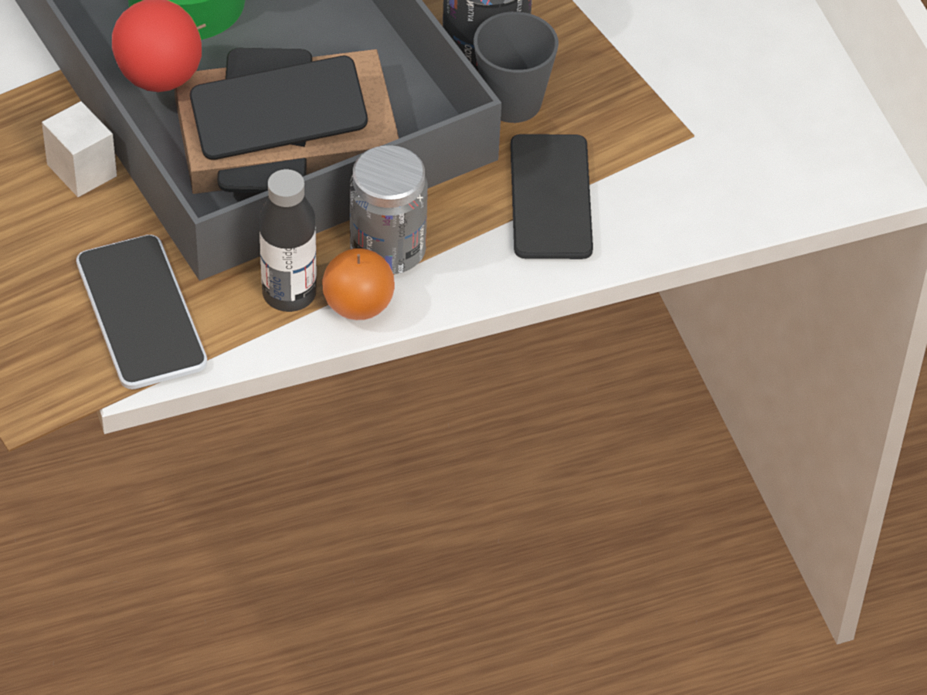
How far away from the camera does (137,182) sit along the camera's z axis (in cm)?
256.4

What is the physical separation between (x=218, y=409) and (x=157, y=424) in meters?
0.072

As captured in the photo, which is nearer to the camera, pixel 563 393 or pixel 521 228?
pixel 521 228

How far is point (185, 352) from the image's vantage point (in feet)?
8.015

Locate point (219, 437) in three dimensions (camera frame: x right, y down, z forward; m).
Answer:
(-0.279, 0.103, 3.294)

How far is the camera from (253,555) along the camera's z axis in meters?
3.194

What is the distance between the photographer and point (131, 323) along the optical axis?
96.89 inches

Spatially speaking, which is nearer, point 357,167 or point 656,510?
point 357,167

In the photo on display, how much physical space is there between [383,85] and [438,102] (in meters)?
0.060

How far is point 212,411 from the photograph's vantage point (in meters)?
3.317

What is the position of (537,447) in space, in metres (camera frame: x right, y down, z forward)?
(0.084, 0.114, 3.298)

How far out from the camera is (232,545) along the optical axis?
3202 millimetres

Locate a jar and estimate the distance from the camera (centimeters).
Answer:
[389,206], 243.9 centimeters

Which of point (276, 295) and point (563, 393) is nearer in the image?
point (276, 295)

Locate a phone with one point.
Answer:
(141,312)

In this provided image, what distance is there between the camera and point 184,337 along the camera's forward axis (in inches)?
96.59

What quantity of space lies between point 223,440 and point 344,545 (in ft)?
0.660

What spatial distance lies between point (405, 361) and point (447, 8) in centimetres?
80.8

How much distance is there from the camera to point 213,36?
268.3 cm
